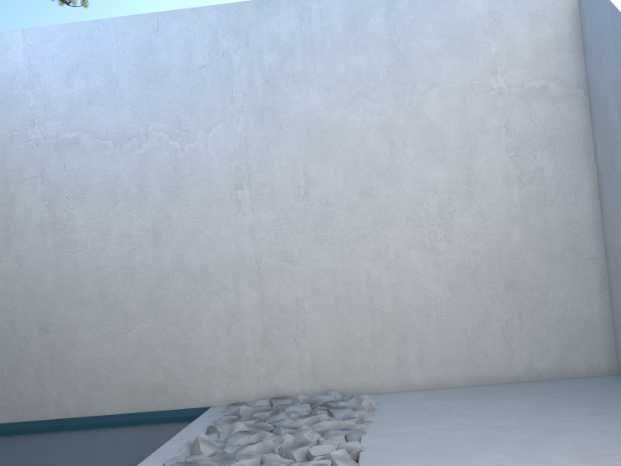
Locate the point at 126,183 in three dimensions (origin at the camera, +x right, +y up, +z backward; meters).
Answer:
(-1.27, 0.35, -5.17)

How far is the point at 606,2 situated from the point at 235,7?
2.40 m

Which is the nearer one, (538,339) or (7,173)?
(538,339)

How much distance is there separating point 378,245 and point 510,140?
113 cm

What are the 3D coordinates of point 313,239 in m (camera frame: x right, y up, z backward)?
(0.02, -0.04, -5.03)

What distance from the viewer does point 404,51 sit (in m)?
5.04

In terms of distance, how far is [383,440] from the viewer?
3509mm

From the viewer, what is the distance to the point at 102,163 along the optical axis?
519 centimetres

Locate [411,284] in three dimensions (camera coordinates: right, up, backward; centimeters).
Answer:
(67, -35, -495)

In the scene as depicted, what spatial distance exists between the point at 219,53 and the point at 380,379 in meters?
2.49

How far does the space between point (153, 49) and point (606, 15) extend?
295 centimetres

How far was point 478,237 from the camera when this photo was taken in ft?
16.2

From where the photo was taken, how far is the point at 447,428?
143 inches

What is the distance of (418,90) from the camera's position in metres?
5.02

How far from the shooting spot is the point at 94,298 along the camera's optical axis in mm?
5146

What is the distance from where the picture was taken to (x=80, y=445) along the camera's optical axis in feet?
14.3

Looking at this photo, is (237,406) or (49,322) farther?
(49,322)

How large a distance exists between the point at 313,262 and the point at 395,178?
2.62 ft

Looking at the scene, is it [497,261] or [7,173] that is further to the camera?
[7,173]

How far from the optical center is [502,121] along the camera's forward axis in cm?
496

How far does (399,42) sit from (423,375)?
225cm
